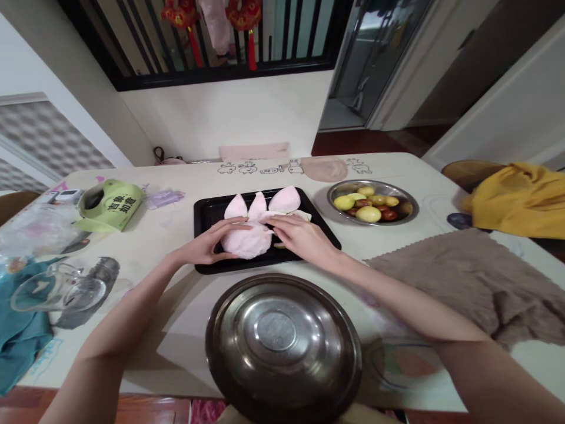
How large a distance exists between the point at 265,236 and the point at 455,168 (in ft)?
2.456

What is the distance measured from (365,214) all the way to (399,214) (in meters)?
0.115

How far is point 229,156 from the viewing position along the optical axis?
3.710ft

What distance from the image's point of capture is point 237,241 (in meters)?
0.354

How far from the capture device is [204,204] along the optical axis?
0.489 meters

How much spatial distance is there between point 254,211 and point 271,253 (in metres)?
0.164

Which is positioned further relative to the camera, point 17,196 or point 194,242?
point 17,196

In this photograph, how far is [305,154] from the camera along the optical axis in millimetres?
1247

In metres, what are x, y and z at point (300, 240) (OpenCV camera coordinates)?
(0.026, 0.062, 0.319)

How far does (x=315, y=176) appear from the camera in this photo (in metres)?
0.676

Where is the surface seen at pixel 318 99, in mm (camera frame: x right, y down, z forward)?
(165, -743, 972)

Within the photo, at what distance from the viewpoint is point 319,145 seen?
2594 millimetres

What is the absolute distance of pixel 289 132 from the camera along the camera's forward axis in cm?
110.6

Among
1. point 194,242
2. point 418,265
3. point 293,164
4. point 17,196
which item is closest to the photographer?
point 194,242

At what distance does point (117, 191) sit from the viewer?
1.528ft

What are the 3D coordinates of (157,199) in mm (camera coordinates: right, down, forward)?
(-395, -52, 515)

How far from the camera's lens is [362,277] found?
0.321m

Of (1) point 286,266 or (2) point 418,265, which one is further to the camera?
(2) point 418,265

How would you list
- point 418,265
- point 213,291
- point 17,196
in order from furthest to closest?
point 17,196
point 418,265
point 213,291

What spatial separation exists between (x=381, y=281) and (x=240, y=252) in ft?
0.783

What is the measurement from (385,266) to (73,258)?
76.1 centimetres

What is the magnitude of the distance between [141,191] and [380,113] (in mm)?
2891
